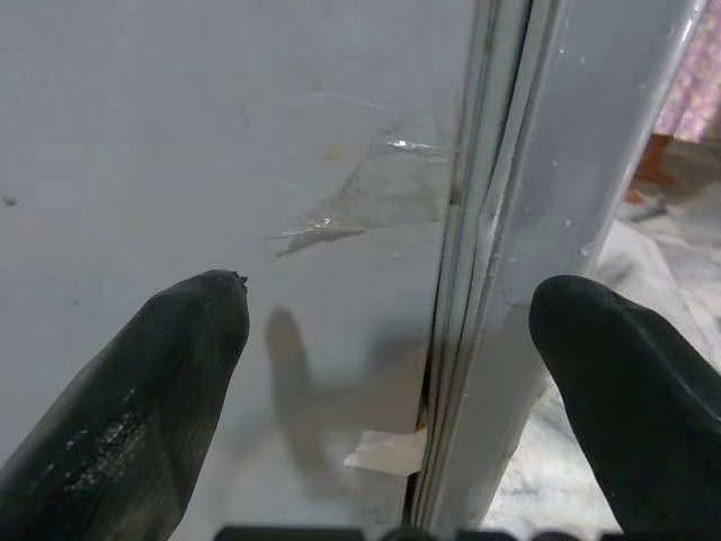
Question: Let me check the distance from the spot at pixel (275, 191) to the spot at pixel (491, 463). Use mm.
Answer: approximately 162 mm

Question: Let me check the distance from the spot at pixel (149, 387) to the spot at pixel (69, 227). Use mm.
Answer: approximately 117 mm

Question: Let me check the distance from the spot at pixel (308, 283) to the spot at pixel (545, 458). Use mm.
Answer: approximately 849 mm

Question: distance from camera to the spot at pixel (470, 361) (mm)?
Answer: approximately 167 mm

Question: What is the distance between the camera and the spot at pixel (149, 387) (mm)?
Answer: approximately 62 mm

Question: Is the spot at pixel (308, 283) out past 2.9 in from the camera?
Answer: yes

